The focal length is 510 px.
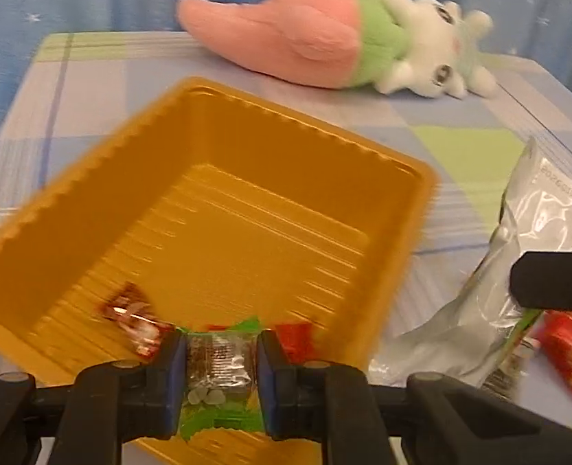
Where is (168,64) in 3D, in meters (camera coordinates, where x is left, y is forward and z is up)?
(0.134, 0.565, 0.196)

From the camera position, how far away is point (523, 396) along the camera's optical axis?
0.312m

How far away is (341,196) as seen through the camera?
39.1cm

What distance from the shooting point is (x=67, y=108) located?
1.537ft

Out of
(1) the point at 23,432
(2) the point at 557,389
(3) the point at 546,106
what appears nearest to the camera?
(1) the point at 23,432

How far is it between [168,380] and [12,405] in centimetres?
3.4

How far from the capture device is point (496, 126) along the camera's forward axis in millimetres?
578

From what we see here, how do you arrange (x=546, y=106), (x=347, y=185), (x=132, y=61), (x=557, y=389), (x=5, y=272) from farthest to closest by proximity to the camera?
(x=546, y=106) → (x=132, y=61) → (x=347, y=185) → (x=557, y=389) → (x=5, y=272)

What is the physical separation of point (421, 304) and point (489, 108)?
0.366 m

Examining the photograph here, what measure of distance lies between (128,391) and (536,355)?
33.0 centimetres

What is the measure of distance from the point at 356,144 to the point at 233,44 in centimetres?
24.5

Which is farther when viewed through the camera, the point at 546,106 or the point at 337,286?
the point at 546,106

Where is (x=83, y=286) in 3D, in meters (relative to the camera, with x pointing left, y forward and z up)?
(0.132, 0.317, -0.036)

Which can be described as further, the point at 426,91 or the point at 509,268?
the point at 426,91

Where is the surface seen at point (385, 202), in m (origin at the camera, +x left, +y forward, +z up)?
(-0.075, 0.380, 0.022)

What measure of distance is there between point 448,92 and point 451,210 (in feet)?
0.792

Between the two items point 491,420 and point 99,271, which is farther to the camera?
point 99,271

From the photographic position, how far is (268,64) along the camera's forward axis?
54.0 cm

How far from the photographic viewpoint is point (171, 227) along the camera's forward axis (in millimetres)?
368

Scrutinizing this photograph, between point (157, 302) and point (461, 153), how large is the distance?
0.354 metres

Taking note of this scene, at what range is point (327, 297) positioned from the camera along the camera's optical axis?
1.135 feet

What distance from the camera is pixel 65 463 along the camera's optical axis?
0.063 meters

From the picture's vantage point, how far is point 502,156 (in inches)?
20.76
